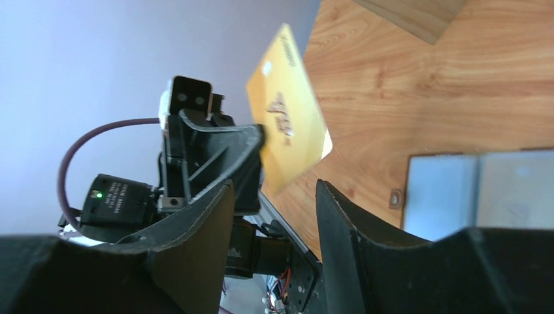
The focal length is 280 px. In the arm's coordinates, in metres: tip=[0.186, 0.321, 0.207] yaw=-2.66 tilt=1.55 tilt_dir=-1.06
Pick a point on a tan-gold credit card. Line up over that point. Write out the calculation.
Tan-gold credit card: at (285, 109)
Going straight down, the gripper lands at: (497, 245)
Offset right in the picture: about 0.027 m (measured parallel to the ground, though from here the point appears left of the landing spot)
Offset up in the picture: about 0.034 m
Picture right, in the arm's axes = (cos(yaw), sin(yaw)) = (cos(-2.66), sin(-2.66)) = (-0.886, -0.463)
Picture up, in the arm's axes = (-sin(yaw), cos(yaw)) = (0.463, -0.886)
Move = offset right * picture right + offset up * picture up = 0.027 * (-0.886, -0.463) + 0.034 * (0.463, -0.886) = (-0.008, -0.043) m
New position = tip + move = (0.186, 0.321) + (-0.008, -0.043) = (0.178, 0.278) m
Length of the move = sqrt((-0.008)^2 + (-0.043)^2) = 0.044 m
Lined up before the move (within 0.02 m)? 0.044 >= 0.02, so no
